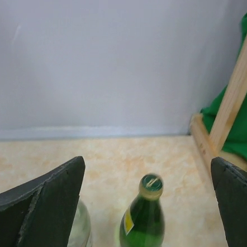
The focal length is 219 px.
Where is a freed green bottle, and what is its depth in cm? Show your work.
Position in the image: (142, 226)
Edge pixels: (124, 214), (164, 224)
Apparent span = sqrt((164 - 124)^2 + (224 - 214)^2) = 41 px
Actual span: about 5.7 cm
Depth = focal length * actual span / apparent span = 219 * 5.7 / 41 = 30.4 cm
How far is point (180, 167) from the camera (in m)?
0.521
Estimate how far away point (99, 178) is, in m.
0.471
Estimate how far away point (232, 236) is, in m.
0.113
